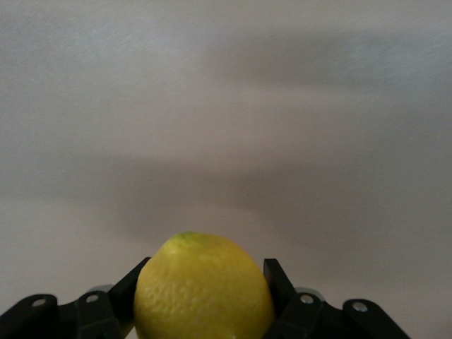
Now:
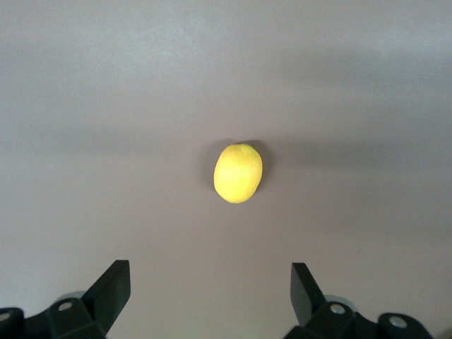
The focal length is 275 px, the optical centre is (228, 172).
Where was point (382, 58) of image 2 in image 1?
[336, 89]
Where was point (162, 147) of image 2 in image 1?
[7, 218]
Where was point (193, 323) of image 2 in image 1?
out of view
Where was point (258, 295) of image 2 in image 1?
out of view
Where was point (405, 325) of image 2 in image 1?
on the gripper
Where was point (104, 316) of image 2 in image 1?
on the gripper
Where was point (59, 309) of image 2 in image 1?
on the gripper
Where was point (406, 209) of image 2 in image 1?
[374, 294]
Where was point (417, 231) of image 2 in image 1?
hidden
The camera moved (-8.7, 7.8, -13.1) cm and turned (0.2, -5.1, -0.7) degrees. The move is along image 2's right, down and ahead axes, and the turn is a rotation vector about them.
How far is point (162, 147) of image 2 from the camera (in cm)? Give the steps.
In image 1: (7, 218)
Lens distortion: small
Without the rotation = (7, 218) rotated by (-0.2, 5.1, 0.7) degrees = (44, 214)
Disparity in x = 44 - 162 = -118 px
Pixels from centre = 44 - 228 = -184 px
Depth = (focal length * move right - pixels from centre * move ahead) / disparity = (275 * (-8.7) - (-184) * (-13.1)) / (-118) = (-2392.5 - 2410.4) / (-118) = -4802.9 / (-118) = 40.7 cm
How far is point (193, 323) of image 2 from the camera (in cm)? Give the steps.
In image 1: out of view, so can't triangulate
Estimated depth ≈ 54.3 cm
